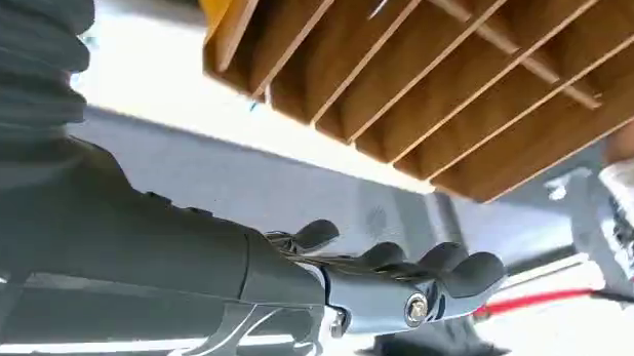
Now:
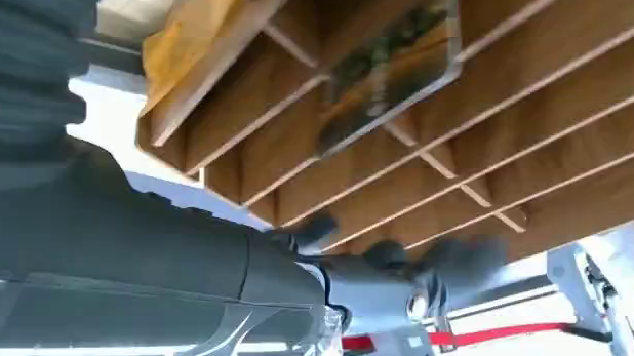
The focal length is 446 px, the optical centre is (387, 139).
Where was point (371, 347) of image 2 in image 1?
hidden
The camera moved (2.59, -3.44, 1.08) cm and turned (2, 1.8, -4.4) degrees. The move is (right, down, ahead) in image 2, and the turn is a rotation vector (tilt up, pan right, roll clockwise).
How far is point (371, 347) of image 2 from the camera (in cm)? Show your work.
Same point in image 1: hidden, so can't triangulate
Estimated depth ≈ 137.4 cm
